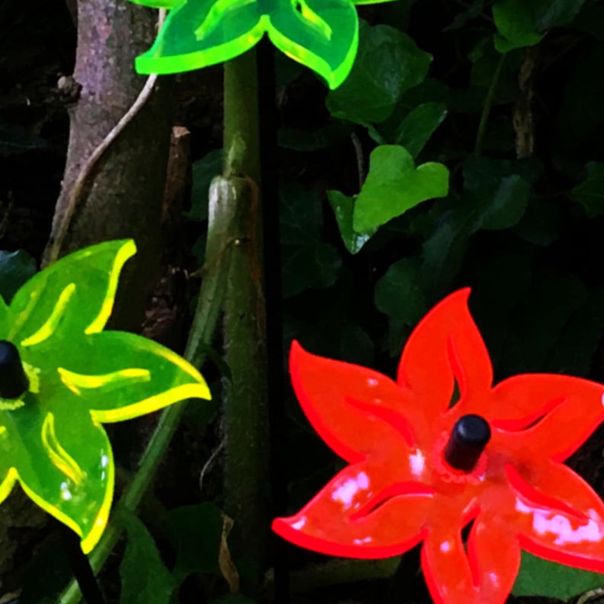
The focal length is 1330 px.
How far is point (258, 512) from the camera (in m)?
0.554
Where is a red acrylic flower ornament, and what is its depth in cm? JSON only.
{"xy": [456, 468], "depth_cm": 33.3}
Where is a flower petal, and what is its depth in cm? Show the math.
Position in the image: (359, 516)
Opposite edges: (273, 528), (431, 505)
Apparent size = sqrt((431 - 273)^2 + (528 - 505)^2) = 160 px
True size: about 4.0 cm
Distance from the camera = focal length * true size / apparent size = 1330 * 4.0 / 160 = 33.2 cm
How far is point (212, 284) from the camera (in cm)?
50.2
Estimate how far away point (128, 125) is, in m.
0.512
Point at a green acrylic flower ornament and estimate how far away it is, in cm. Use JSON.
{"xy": [12, 397], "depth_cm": 34.6}
